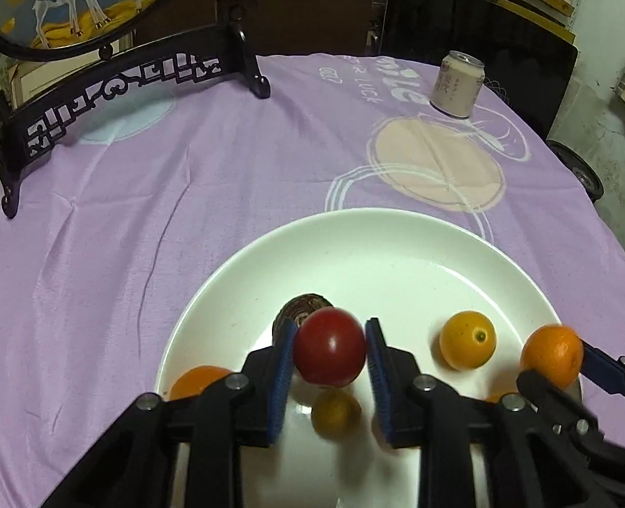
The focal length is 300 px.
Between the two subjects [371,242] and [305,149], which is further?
[305,149]

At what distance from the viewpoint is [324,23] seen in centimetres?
78.0

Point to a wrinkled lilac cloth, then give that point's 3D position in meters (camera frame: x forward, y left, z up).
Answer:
(87,243), at (0.202, 0.194, 0.008)

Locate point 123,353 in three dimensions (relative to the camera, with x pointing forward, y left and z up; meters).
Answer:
(0.156, 0.122, -0.063)

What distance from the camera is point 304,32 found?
0.80 meters

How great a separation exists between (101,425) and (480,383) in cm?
24.1

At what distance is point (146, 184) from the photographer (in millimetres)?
244

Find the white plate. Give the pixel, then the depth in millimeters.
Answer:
[458, 269], 192 millimeters

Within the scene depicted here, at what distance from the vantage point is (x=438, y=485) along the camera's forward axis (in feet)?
0.14

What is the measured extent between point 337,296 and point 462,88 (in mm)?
337

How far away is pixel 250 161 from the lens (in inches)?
10.46

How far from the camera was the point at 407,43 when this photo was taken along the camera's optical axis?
2031 mm

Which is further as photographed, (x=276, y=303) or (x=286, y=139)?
(x=286, y=139)

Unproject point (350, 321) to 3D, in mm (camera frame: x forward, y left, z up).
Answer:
(112, -15, -26)

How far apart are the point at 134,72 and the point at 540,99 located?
157.3 centimetres

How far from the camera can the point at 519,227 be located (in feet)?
0.78

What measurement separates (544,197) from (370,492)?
343 mm

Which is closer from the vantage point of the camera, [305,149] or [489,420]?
[489,420]

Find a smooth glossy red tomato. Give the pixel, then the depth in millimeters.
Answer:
(329,353), 103 millimeters

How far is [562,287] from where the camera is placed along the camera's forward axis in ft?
0.66
